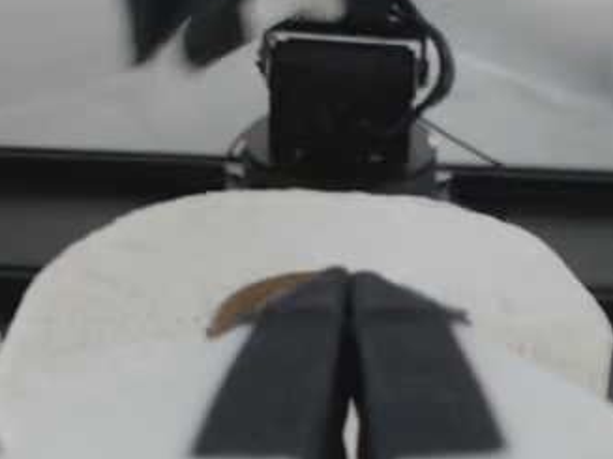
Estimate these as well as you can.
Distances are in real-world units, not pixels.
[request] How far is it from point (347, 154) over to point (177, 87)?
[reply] 10.0 in
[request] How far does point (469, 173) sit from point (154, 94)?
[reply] 9.5 in
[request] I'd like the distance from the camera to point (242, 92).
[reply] 34.8 in
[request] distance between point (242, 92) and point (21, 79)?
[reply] 6.3 in
